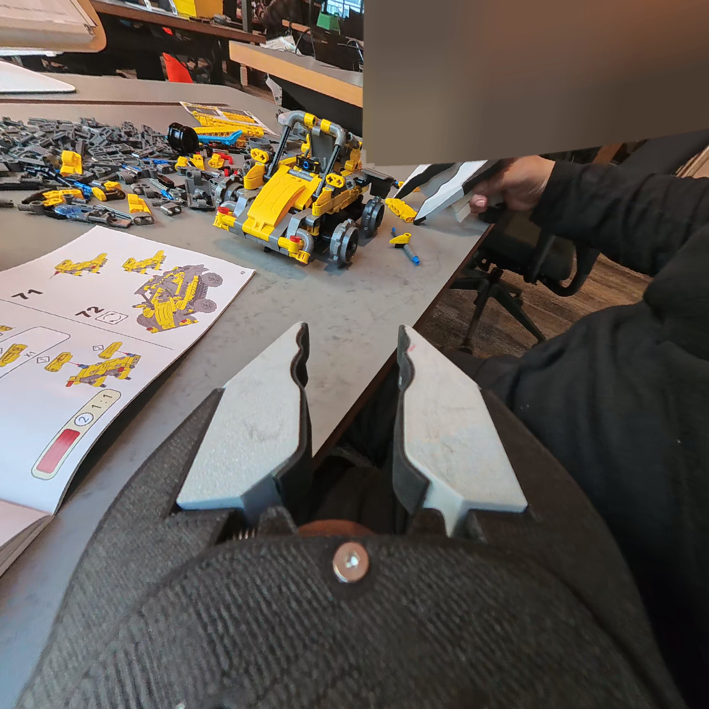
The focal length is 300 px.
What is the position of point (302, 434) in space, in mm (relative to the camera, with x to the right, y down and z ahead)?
(-14, 21, 77)

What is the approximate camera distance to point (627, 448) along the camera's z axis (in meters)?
0.177

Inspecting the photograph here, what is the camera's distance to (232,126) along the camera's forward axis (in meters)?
0.451

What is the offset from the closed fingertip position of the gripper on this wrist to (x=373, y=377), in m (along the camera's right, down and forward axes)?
(0.013, 0.030, 0.038)

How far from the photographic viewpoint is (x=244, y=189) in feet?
0.823

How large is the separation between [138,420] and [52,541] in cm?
5.0

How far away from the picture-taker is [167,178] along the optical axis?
0.995 feet

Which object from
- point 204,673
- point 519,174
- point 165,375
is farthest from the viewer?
point 519,174

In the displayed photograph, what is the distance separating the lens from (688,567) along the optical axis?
0.454 feet

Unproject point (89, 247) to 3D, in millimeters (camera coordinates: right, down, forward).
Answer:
(-192, -78, 216)

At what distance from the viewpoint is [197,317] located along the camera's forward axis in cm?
19.1

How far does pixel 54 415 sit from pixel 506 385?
333 mm

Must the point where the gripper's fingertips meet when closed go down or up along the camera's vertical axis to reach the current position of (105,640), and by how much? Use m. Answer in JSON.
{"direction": "down", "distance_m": 0.055}

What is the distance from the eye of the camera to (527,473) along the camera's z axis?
0.068m

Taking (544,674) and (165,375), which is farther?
(165,375)

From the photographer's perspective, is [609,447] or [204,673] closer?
[204,673]

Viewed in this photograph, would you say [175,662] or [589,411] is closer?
[175,662]

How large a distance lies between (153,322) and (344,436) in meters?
0.275

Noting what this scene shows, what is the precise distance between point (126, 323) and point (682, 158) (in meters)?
1.245

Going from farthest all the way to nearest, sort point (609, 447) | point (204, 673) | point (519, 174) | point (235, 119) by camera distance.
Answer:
1. point (235, 119)
2. point (519, 174)
3. point (609, 447)
4. point (204, 673)

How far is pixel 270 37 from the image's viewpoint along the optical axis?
10.956 ft

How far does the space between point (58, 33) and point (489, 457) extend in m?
0.682

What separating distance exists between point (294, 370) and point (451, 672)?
79 millimetres

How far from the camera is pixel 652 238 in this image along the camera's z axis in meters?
0.359

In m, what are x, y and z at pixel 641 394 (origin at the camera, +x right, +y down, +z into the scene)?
(0.175, 0.024, 0.181)

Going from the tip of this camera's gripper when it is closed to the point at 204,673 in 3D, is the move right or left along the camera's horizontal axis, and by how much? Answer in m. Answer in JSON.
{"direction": "left", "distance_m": 0.019}

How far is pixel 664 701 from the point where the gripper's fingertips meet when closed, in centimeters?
13.5
